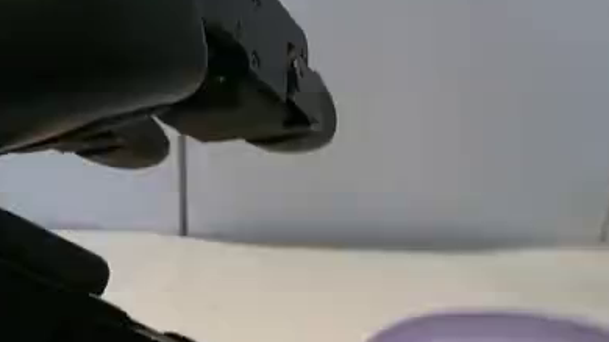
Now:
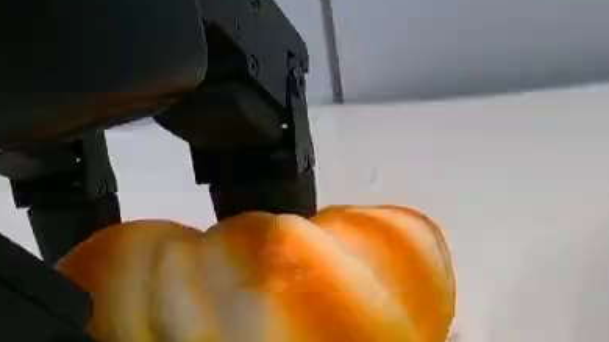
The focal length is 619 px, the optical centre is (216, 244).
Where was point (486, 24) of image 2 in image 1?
[290, 200]
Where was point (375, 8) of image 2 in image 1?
[217, 177]
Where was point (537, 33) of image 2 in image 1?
[322, 212]
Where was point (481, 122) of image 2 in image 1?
[282, 273]
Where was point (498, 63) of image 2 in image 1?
[296, 227]
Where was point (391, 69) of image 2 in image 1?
[224, 220]
